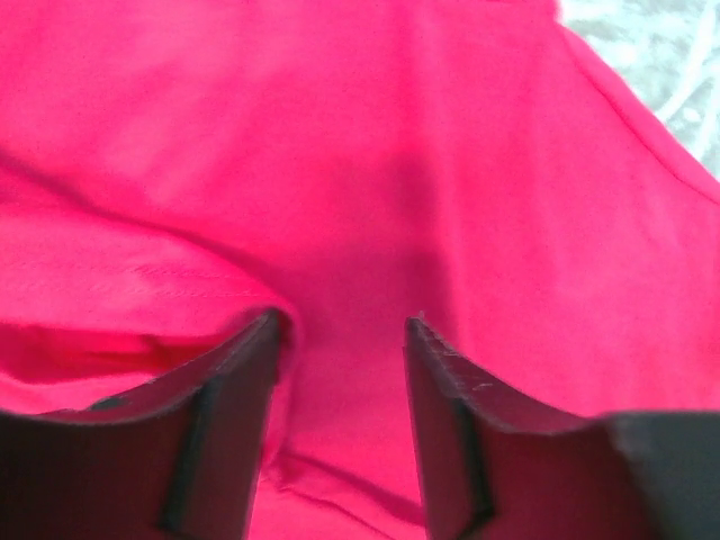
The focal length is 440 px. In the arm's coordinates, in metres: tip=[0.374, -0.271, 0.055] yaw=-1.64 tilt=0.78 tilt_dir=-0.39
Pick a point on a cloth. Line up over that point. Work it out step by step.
Cloth: pixel (351, 165)
Where the gripper would land: (319, 302)
Offset right in the image: about 0.013 m
Offset up in the image: about 0.056 m
Image right, in the arm's axes = (cos(yaw), sin(yaw)) = (cos(-1.64), sin(-1.64)) = (-0.069, -0.998)
Image up, in the arm's axes = (-sin(yaw), cos(yaw)) = (0.998, -0.069)
Move = offset right * image right + offset up * image up = 0.013 * (-0.069, -0.998) + 0.056 * (0.998, -0.069) = (0.055, -0.017) m
Goal = tip + move = (0.374, -0.271) + (0.055, -0.017) = (0.429, -0.288) m
Length of the move = sqrt(0.055^2 + (-0.017)^2) = 0.058 m
Lined up before moving (within 0.02 m)? 0.058 >= 0.02, so no
